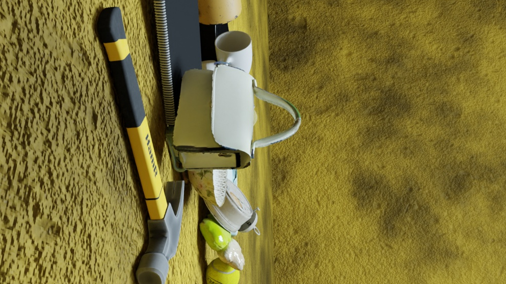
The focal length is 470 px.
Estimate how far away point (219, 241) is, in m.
0.867
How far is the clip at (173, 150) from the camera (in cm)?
71.6
